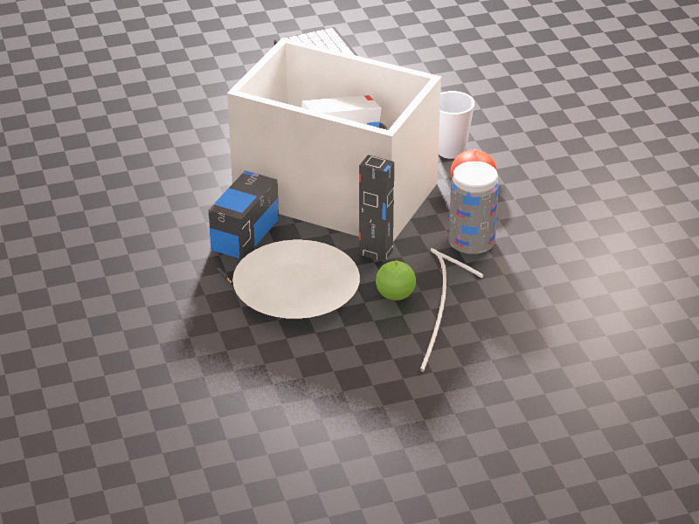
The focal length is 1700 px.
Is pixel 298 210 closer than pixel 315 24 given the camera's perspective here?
Yes

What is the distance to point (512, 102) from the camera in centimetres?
320.2

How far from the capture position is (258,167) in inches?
113.45

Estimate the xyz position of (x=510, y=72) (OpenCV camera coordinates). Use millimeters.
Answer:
(312, -368, 3289)

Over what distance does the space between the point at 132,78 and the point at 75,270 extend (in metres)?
0.60

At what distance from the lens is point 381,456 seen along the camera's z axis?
2.45 meters

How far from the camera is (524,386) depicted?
8.438 feet

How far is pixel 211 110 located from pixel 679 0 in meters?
1.03

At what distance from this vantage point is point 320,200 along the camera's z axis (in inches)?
112.69

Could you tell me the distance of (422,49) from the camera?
3356mm

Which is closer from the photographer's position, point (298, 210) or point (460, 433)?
point (460, 433)

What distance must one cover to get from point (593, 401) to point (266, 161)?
0.71 m

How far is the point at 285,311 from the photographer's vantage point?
2697 millimetres

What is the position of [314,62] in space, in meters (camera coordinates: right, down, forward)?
(-0.061, -0.346, 2.944)

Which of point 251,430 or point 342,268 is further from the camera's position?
point 342,268

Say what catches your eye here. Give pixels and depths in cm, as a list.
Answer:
- cup (454,123): 299.7 cm

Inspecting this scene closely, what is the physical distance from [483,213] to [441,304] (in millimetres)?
173

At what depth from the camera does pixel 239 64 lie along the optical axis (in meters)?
3.31
